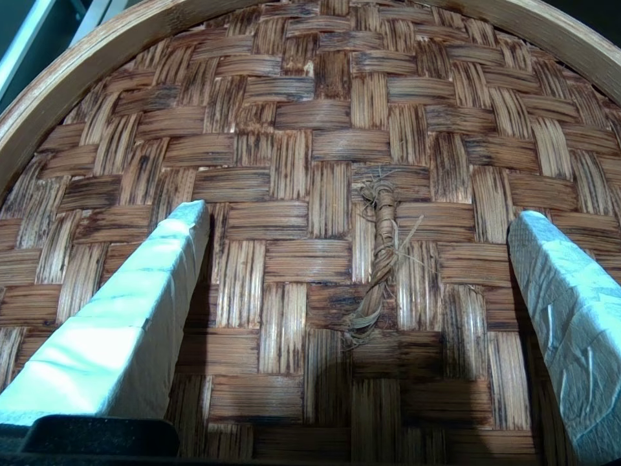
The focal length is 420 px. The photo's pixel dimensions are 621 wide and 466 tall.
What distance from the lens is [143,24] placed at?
0.171 metres

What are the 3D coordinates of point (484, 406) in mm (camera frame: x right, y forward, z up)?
(49, 116, -49)

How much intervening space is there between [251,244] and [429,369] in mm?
66

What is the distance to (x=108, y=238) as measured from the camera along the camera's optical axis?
0.141 metres

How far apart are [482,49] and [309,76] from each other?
0.072 m

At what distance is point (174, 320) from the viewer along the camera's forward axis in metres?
0.103

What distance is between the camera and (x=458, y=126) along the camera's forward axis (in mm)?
152

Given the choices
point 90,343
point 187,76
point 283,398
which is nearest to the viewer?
point 90,343

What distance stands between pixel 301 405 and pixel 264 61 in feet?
0.420

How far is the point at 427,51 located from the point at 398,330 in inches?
4.42

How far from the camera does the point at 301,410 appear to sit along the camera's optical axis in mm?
118

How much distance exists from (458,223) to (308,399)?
7.2 centimetres

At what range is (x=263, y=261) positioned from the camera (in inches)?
5.30

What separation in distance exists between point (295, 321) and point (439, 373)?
0.045 metres

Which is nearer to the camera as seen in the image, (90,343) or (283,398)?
(90,343)

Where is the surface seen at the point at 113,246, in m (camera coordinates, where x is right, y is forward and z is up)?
(-0.064, 0.141, -0.005)

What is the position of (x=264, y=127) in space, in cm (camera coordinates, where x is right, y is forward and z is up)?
(-1.6, 15.4, 3.8)

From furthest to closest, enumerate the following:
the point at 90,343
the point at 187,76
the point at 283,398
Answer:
the point at 187,76, the point at 283,398, the point at 90,343

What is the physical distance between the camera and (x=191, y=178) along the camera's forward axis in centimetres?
14.8

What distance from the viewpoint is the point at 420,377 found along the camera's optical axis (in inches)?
4.69

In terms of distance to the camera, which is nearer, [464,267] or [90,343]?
[90,343]

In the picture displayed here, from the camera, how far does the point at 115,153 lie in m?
0.154
